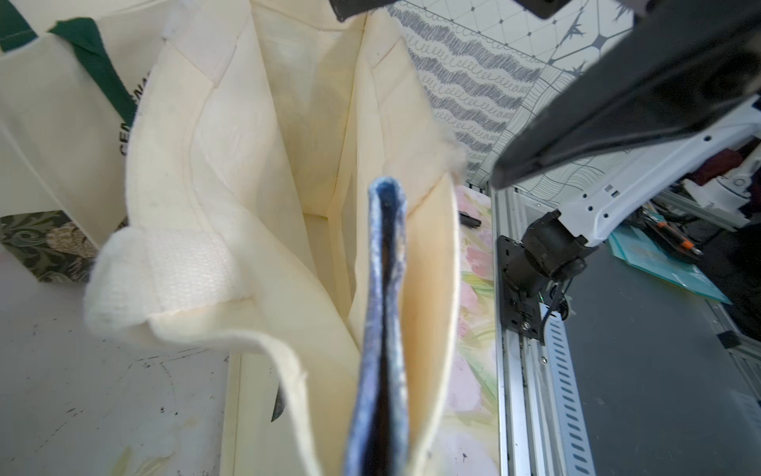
**Lining up with the ribbed white fastener strip located at (185, 272) — what's the left/right and up/down move for the gripper, in cm? Positive means right and up.**
(-6.4, 3.6)

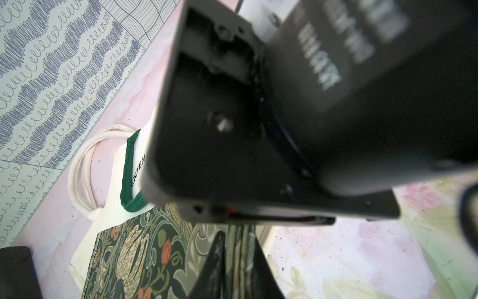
**Lining up with the floral cloth located at (135, 259) — what's the left/right and up/down move for the gripper, in cm? Positive means right and up.**
(-13.5, -14.1)

